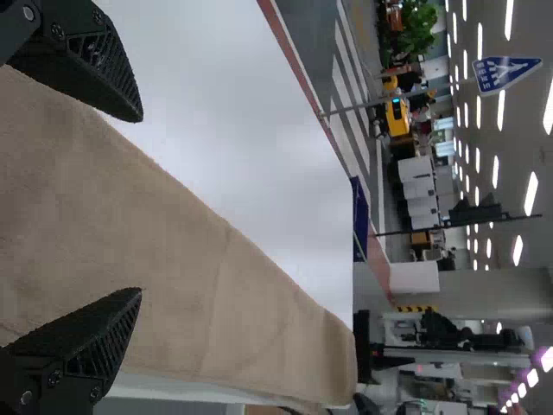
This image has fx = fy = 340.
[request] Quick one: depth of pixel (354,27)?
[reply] 21 feet
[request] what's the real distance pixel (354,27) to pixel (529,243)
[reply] 17 feet
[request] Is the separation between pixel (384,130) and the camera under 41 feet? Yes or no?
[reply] Yes
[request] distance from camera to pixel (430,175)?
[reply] 26 feet
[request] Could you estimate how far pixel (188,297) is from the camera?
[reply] 1 foot
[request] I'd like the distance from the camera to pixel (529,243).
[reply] 19 feet
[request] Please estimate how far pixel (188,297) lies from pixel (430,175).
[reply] 28 feet
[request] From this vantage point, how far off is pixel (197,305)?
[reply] 1 foot
